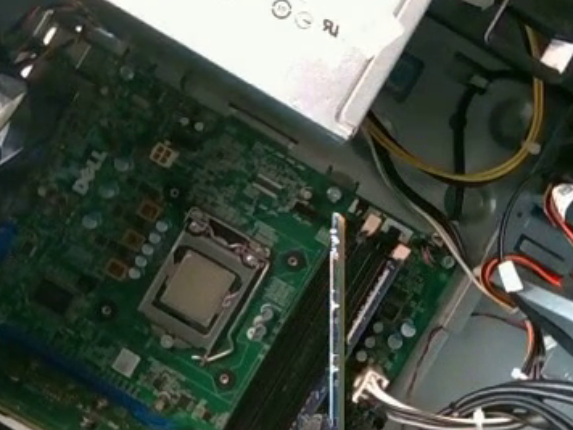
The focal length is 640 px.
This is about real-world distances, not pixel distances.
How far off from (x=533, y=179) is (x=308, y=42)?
0.20 m

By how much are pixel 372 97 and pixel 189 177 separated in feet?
0.55

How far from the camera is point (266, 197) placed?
1.155ft

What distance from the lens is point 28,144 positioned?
0.968 feet

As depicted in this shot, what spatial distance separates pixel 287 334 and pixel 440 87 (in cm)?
16.2

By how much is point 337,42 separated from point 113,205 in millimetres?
190

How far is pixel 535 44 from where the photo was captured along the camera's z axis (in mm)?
215

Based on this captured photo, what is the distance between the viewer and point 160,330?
35.3 centimetres

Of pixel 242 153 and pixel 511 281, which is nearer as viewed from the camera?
pixel 511 281

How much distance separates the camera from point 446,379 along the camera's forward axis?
37.2 cm

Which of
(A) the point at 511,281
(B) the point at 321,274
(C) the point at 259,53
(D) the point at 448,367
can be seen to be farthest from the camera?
(D) the point at 448,367

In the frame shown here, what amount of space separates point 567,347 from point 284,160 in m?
0.17

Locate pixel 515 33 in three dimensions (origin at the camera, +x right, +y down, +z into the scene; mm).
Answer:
(78, -62, 213)

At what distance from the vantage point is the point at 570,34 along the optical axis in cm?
20.8

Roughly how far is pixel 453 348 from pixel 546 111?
145 mm

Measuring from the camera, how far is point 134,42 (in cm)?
35.2

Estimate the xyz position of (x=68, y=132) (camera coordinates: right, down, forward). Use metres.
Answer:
(-0.120, -0.045, 0.352)

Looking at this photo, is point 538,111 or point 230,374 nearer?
point 538,111

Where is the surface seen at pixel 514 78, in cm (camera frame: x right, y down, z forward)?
(12.9, -7.8, 35.7)

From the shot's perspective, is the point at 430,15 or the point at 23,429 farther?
the point at 430,15

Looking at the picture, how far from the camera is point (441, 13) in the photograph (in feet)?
1.11

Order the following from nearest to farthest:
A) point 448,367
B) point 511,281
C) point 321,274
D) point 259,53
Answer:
point 259,53 < point 511,281 < point 321,274 < point 448,367

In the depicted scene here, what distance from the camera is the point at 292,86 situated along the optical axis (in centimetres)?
20.8
